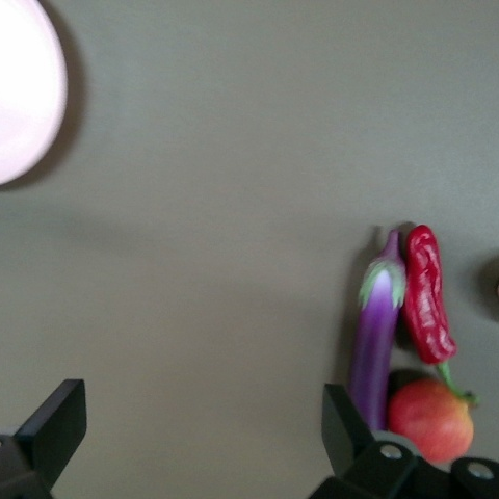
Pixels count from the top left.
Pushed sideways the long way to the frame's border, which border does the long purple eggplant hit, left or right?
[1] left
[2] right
1
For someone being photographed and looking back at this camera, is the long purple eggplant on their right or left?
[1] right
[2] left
2
